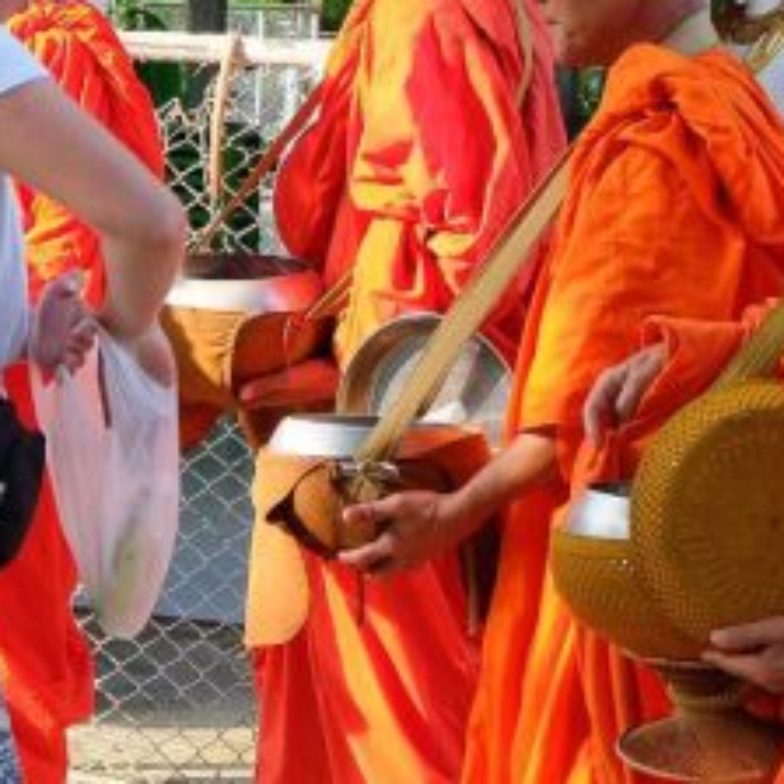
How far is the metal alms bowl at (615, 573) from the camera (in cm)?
309.0
